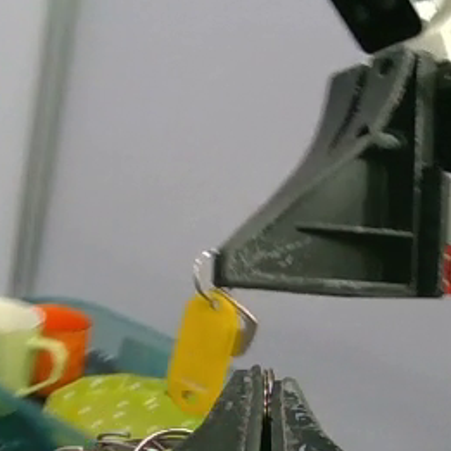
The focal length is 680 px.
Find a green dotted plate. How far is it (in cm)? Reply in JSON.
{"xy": [123, 403], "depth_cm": 77.1}
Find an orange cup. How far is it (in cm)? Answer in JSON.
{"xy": [68, 327], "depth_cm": 80.1}
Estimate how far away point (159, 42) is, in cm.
88.3
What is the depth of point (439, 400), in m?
0.86
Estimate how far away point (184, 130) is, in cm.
89.8
